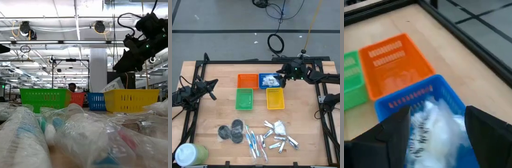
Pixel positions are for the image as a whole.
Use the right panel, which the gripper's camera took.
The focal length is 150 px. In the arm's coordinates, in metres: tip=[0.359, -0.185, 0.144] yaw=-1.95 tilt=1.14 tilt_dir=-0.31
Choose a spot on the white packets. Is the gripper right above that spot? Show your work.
White packets: pixel (435, 133)
Where the gripper would land: (442, 156)
Gap right in the picture ≈ -0.006 m
Gap up in the picture ≈ 0.026 m
Picture right, in the arm's axes = (cos(yaw), sin(yaw)) = (cos(-1.95), sin(-1.95)) = (-0.370, -0.929)
Picture up, in the arm's axes = (-sin(yaw), cos(yaw)) = (0.929, -0.370)
Move = gap right × picture right + gap up × picture up = -0.006 × (-0.370, -0.929) + 0.026 × (0.929, -0.370) = (0.026, -0.004) m
Goal = tip + move = (0.359, -0.185) + (0.026, -0.004) = (0.385, -0.189) m
Distance to move = √(0.026² + (-0.004)²) = 0.026 m
Lined up (within 0.02 m)? 0.026 ≥ 0.02, so no
